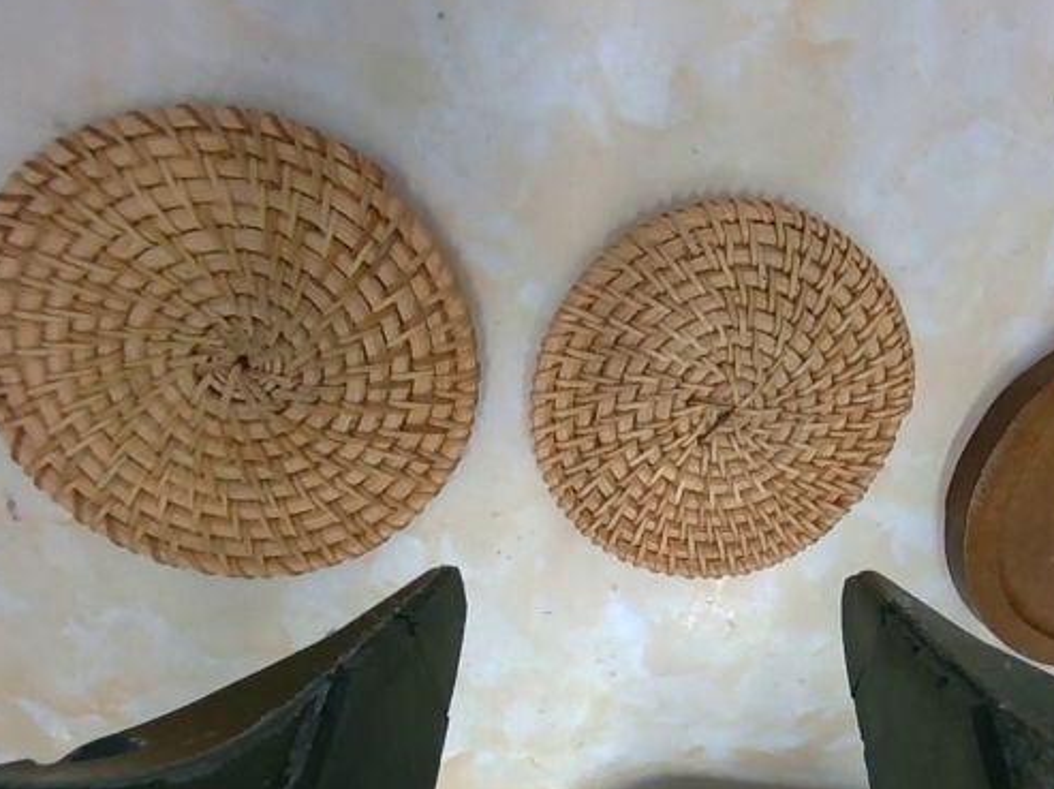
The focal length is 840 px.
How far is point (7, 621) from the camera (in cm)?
20.6
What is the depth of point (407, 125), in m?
0.179
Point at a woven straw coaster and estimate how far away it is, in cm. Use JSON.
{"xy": [221, 341], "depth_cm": 18.5}
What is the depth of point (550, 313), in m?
0.200
